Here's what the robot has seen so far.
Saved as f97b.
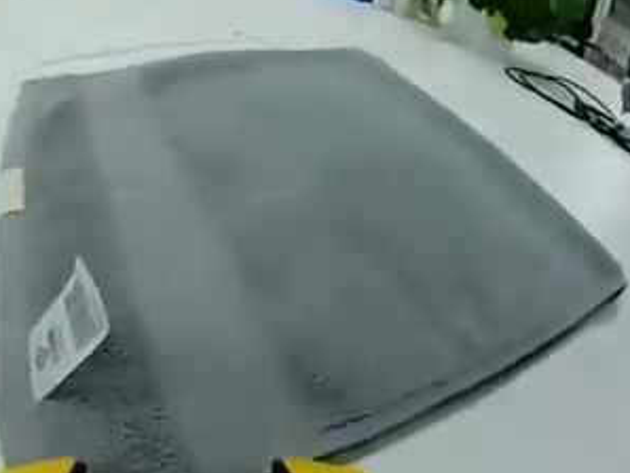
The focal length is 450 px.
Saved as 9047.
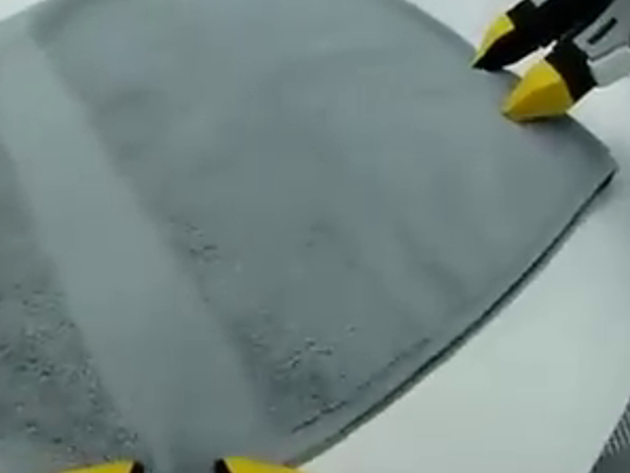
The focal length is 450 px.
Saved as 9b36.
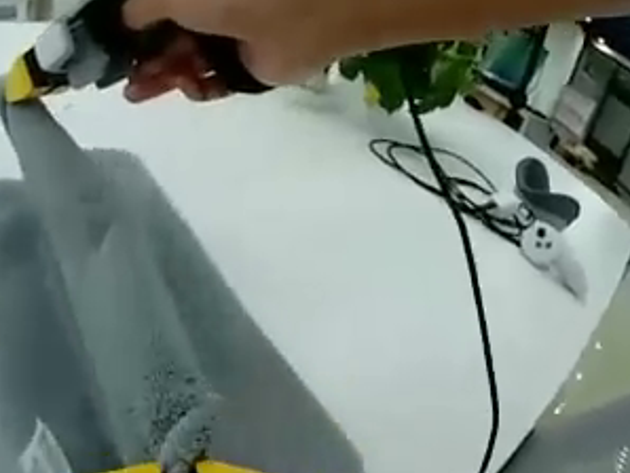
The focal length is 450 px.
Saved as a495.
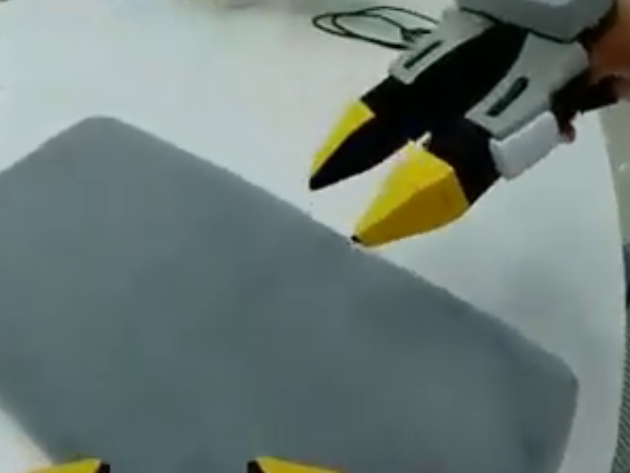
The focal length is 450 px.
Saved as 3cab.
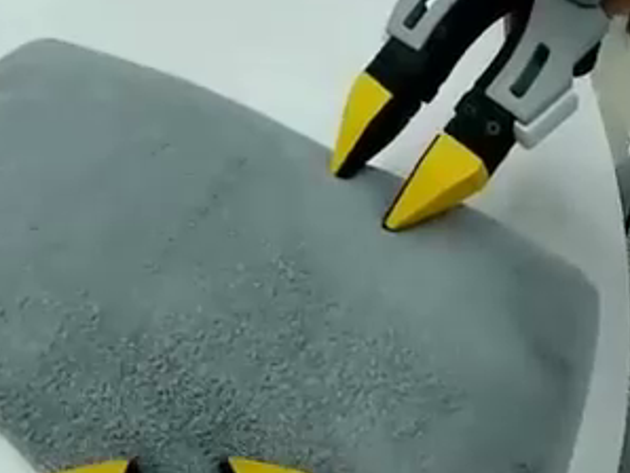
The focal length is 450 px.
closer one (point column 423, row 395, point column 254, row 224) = point column 423, row 395
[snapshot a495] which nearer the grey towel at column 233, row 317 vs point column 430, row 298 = the grey towel at column 233, row 317
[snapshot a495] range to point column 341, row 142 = 22 cm
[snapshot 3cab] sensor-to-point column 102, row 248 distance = 15 cm
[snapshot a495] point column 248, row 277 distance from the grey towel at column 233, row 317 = 3 cm
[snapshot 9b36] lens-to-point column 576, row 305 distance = 59 cm
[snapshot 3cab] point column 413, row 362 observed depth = 14 cm
